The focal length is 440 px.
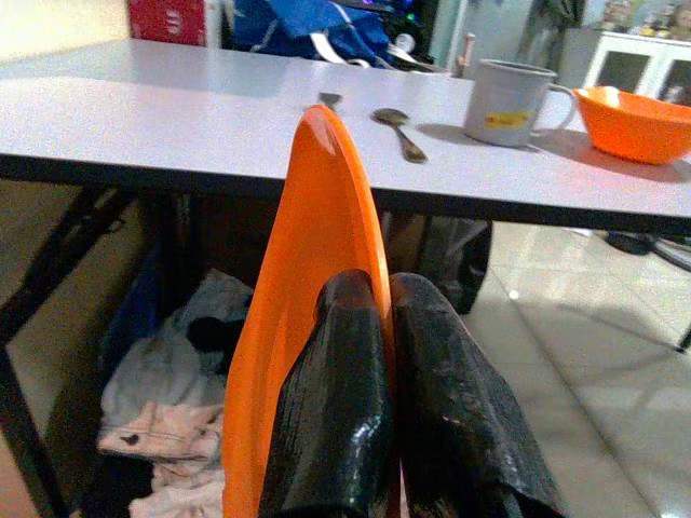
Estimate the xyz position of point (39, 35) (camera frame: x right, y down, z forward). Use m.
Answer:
(-0.425, -0.299, 0.599)

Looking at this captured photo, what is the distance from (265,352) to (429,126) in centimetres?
36.6

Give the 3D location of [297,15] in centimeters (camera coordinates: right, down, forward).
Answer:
(-10.9, -51.9, 95.3)

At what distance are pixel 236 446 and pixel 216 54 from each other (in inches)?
30.73

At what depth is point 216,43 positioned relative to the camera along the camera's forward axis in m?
0.949

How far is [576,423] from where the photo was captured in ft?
3.334

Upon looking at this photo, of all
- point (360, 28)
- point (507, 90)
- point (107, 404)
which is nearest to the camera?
point (507, 90)

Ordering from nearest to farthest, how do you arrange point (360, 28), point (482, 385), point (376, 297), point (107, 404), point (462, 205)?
point (482, 385) < point (376, 297) < point (462, 205) < point (107, 404) < point (360, 28)

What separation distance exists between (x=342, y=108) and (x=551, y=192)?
0.895 ft

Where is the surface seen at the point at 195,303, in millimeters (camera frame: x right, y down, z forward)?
(-291, 99, 836)

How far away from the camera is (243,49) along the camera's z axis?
1.001m

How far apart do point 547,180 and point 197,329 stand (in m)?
0.615

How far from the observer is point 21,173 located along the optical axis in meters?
0.294

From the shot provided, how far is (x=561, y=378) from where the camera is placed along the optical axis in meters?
1.137

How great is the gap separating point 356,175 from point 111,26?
91.8 centimetres

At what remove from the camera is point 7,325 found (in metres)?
0.457

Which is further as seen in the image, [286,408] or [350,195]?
[350,195]

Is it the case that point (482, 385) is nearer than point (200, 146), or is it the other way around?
point (482, 385)

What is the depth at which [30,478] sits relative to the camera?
0.551 metres

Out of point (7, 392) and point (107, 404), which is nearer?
point (7, 392)

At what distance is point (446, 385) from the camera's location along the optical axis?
6.1 centimetres

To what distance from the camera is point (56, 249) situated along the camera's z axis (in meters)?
0.543

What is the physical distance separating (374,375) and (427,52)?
136.2cm
